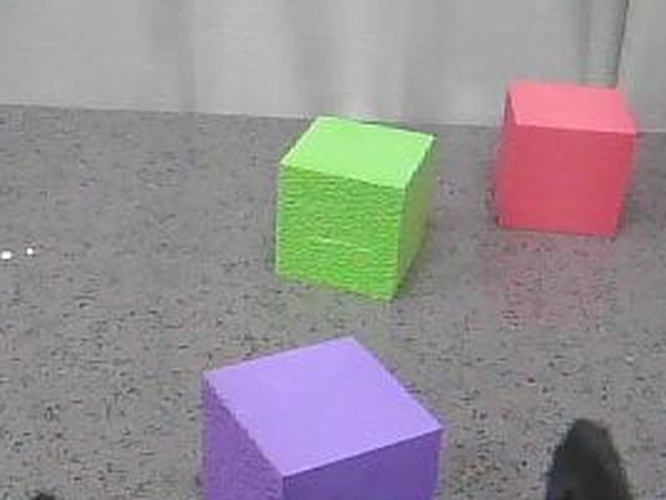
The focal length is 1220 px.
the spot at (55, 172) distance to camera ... 26.4 inches.
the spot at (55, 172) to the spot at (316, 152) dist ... 6.9 inches.
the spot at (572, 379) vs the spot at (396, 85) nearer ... The spot at (572, 379).
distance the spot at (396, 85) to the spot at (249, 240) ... 7.2 inches.
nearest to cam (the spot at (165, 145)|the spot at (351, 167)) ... The spot at (351, 167).
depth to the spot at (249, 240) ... 24.3 inches.
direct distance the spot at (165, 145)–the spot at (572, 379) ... 11.7 inches.
